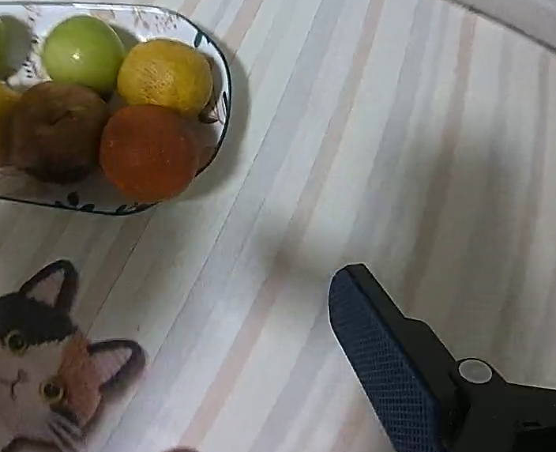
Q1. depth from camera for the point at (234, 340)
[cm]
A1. around 29.6 cm

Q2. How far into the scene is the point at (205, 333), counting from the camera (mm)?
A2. around 295 mm

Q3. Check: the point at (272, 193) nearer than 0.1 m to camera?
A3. no

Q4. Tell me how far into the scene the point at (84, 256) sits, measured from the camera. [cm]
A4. around 29.6 cm

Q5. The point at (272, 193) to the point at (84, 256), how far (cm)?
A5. around 12.9 cm

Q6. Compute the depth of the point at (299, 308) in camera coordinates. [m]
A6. around 0.306 m

